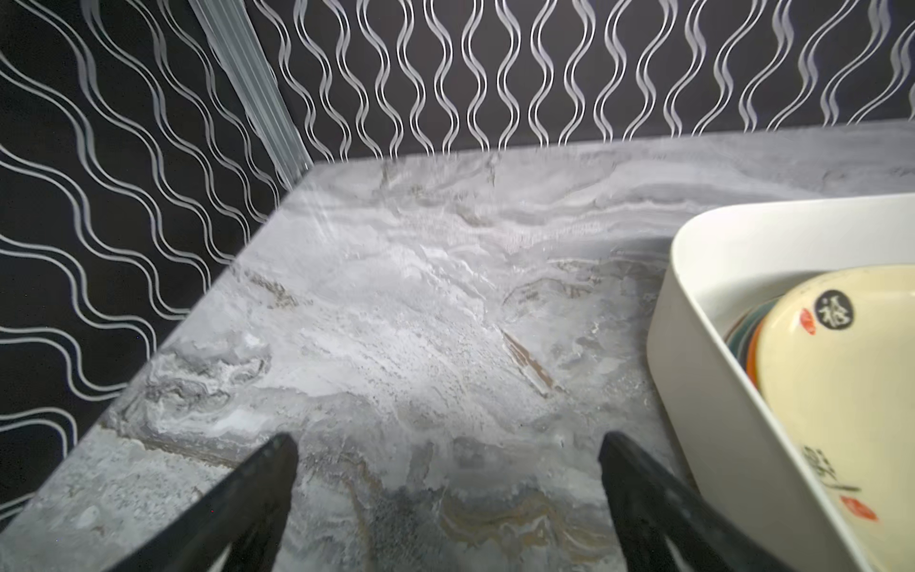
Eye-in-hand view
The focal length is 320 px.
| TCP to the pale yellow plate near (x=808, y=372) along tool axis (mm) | 47 |
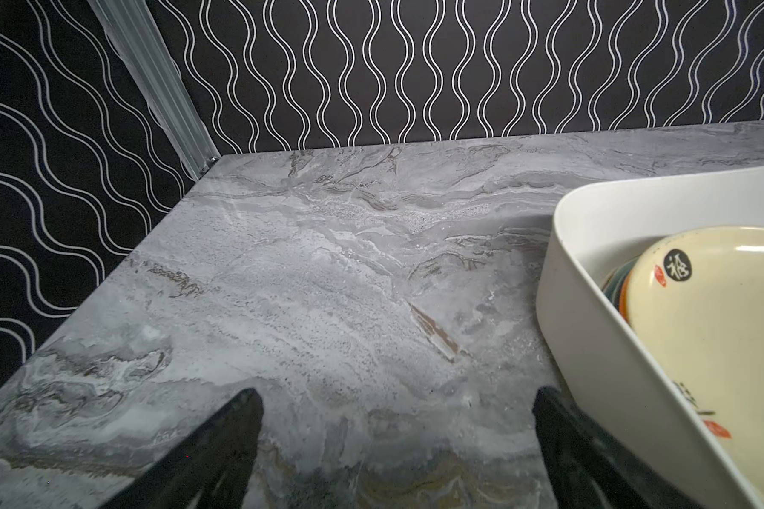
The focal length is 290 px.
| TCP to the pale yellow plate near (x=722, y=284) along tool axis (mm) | 81 |
